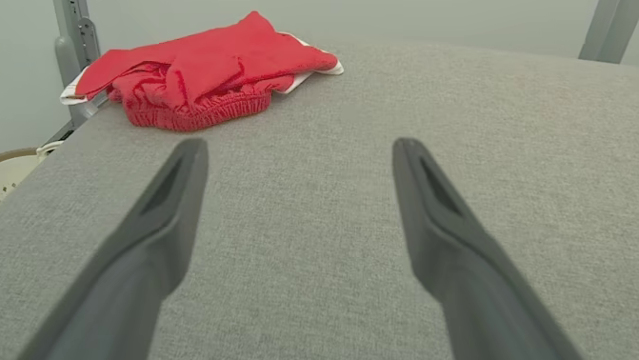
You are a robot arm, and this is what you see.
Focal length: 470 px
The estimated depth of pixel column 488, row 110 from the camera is 410 millimeters.
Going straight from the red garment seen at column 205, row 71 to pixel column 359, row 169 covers 149 millimeters.
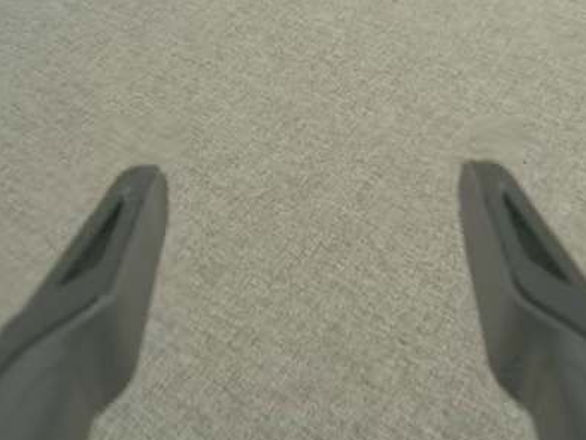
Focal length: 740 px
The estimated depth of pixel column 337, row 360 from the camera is 206 millimeters.
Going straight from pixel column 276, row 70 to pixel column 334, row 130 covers 41 millimeters.
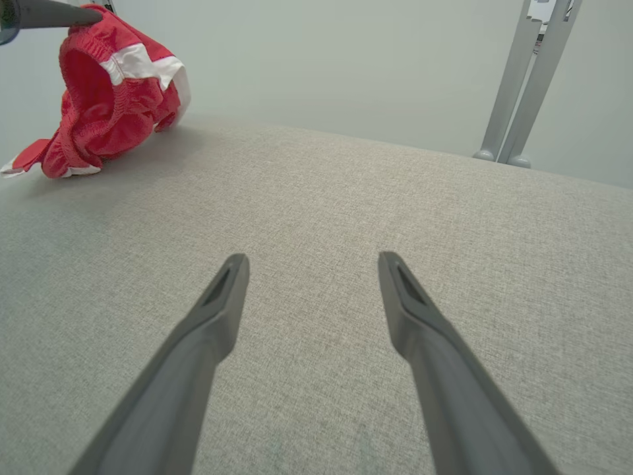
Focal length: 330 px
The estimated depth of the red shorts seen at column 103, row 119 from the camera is 363 millimeters.
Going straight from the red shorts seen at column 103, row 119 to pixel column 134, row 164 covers 65 millimeters.
